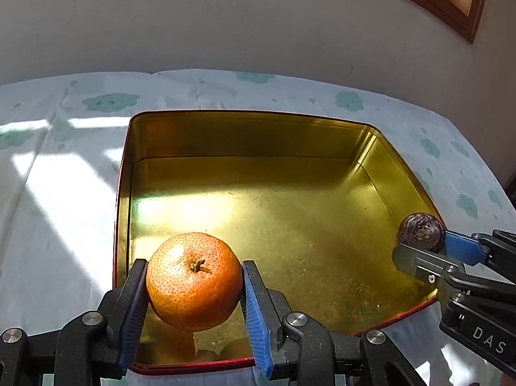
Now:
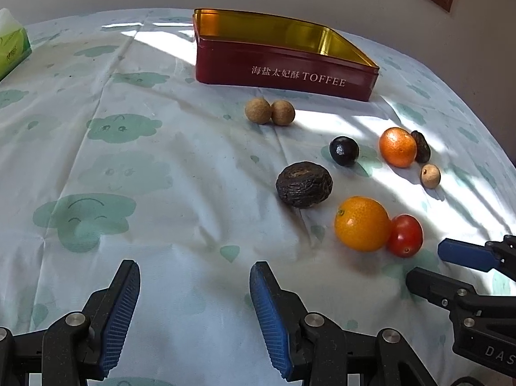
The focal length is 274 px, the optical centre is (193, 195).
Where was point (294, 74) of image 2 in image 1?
hidden
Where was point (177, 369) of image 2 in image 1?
out of view
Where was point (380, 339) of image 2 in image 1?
on the gripper
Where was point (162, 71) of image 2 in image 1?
hidden
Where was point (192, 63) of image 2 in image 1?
hidden
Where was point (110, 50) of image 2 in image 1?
out of view
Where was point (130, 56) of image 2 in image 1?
[10, 269]
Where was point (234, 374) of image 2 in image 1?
out of view
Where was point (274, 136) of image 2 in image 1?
out of view
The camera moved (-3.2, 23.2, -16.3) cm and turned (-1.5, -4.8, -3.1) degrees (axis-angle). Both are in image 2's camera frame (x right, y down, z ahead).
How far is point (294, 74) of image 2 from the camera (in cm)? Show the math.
Match in image 1: hidden, so can't triangulate
Estimated depth ≈ 27.1 cm
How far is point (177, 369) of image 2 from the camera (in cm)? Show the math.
Match in image 1: out of view, so can't triangulate
Estimated depth ≈ 11.5 cm
